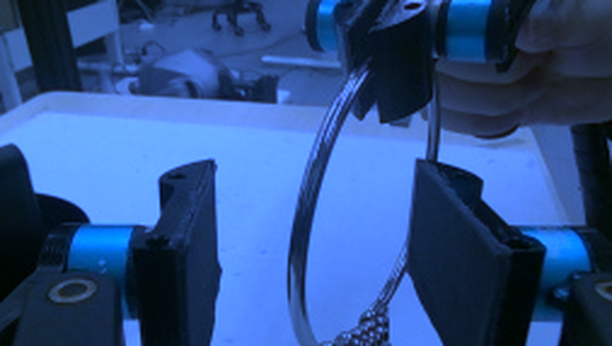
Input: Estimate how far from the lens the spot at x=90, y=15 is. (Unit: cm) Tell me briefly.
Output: Looks like 231.5 cm.
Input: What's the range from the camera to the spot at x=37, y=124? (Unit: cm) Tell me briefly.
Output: The camera is 53.3 cm from the spot at x=37, y=124.
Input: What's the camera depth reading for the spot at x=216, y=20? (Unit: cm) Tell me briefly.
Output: Roughly 342.6 cm.
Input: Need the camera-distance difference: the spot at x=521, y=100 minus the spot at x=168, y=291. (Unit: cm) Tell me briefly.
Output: Estimated 13.5 cm.
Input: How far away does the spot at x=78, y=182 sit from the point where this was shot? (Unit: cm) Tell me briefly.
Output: It's roughly 42.4 cm from the lens.
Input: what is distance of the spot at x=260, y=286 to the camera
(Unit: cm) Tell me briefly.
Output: The camera is 31.4 cm from the spot at x=260, y=286.
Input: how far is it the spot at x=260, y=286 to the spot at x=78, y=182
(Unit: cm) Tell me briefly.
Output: 20.4 cm
